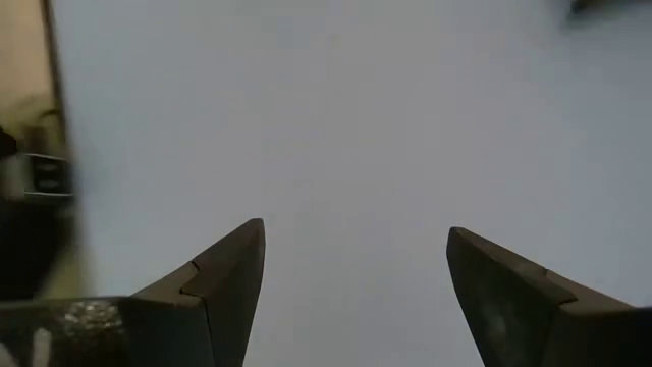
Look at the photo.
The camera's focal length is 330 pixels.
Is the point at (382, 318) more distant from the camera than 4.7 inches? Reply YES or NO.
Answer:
YES
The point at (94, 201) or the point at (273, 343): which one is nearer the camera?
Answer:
point at (273, 343)
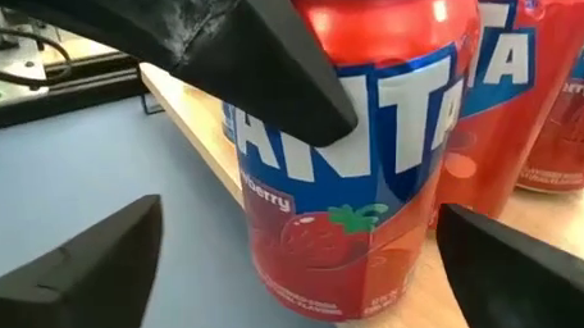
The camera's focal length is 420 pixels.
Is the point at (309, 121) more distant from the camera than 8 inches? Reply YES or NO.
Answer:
NO
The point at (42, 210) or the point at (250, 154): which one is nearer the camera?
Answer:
point at (250, 154)
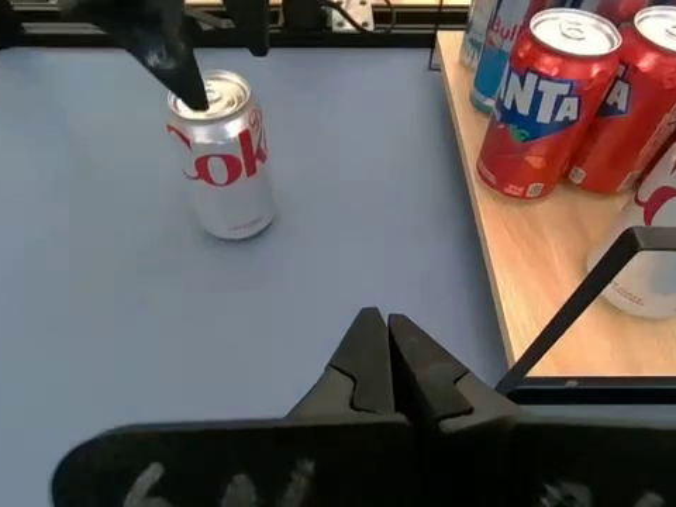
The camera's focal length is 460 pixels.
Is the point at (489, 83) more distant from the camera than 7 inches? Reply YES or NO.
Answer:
YES
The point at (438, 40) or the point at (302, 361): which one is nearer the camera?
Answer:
point at (302, 361)
